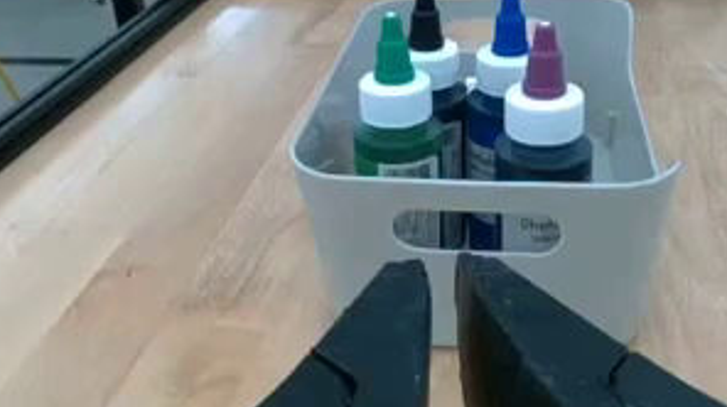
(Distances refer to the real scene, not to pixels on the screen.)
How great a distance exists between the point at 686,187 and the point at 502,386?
36.1 centimetres

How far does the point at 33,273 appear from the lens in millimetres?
393

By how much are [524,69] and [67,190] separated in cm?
28.4

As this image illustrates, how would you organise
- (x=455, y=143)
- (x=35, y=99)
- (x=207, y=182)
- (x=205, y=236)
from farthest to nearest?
1. (x=35, y=99)
2. (x=207, y=182)
3. (x=205, y=236)
4. (x=455, y=143)

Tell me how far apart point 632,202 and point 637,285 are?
0.040 metres

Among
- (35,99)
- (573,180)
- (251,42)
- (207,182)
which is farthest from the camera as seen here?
(251,42)

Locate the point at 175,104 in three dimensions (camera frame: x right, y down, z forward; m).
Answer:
(-0.131, -0.070, 0.549)

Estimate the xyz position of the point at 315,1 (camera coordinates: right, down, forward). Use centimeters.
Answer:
(-4.4, -18.6, 71.6)

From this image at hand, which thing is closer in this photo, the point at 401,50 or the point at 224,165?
the point at 401,50

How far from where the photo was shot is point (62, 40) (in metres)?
2.978

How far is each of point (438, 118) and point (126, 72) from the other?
0.363 meters

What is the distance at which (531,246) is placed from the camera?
28.7cm

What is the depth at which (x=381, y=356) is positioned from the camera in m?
0.076

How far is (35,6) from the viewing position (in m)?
3.377

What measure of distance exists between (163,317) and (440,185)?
0.152 m

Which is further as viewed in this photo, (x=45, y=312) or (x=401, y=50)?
(x=45, y=312)

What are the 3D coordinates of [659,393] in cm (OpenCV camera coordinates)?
(2.5, 1.6, 6.9)

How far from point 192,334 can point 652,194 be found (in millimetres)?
198

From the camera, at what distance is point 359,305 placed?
0.089 meters

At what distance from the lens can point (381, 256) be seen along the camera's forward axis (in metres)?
0.306

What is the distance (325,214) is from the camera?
0.300 metres

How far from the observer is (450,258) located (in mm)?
297
